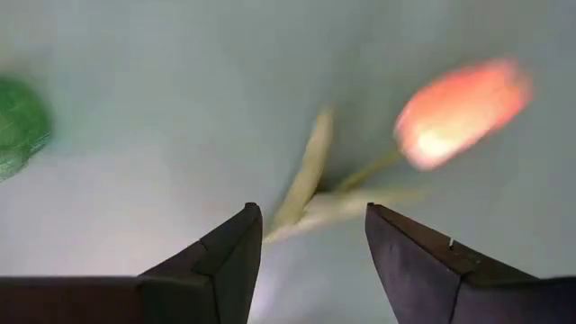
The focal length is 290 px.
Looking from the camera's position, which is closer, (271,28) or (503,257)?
(271,28)

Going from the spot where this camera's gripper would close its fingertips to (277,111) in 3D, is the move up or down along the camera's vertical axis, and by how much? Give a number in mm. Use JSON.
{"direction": "up", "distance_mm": 50}

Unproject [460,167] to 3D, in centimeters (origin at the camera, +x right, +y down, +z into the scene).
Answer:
(9.4, 0.2, 16.0)

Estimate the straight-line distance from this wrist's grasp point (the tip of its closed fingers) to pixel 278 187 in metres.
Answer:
0.078

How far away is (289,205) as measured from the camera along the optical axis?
0.612ft

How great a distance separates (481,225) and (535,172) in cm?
4.0

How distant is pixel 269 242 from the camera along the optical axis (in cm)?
20.2

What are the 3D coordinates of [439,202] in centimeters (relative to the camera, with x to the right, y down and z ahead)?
(8.7, 2.2, 17.0)

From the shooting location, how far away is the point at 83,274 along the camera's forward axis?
0.832 feet

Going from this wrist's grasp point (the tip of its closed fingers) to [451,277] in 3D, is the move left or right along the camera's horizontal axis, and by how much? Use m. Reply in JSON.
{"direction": "right", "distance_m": 0.023}

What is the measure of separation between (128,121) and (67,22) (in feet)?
0.209

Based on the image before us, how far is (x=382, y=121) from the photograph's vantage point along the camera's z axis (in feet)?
0.520

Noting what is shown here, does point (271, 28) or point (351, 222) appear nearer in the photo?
point (271, 28)

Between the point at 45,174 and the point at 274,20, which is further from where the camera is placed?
the point at 45,174

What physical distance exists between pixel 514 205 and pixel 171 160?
209 millimetres

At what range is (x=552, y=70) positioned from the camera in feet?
0.445

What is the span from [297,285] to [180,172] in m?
0.116

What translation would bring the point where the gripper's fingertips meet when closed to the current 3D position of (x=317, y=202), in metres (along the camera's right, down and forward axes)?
(0.006, 0.004, 0.071)

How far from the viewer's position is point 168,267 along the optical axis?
61 mm

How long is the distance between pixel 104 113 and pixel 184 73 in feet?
0.213

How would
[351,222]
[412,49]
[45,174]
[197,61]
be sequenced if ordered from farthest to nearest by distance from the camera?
[45,174] > [351,222] > [197,61] > [412,49]

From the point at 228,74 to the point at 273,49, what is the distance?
29 mm

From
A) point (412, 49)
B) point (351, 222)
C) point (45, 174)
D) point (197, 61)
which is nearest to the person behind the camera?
point (412, 49)

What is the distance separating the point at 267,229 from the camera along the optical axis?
199 mm

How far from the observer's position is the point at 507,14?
13.1 centimetres

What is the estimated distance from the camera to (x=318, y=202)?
0.592 ft

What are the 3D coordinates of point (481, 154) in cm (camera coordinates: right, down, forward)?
(10.2, -0.6, 15.6)
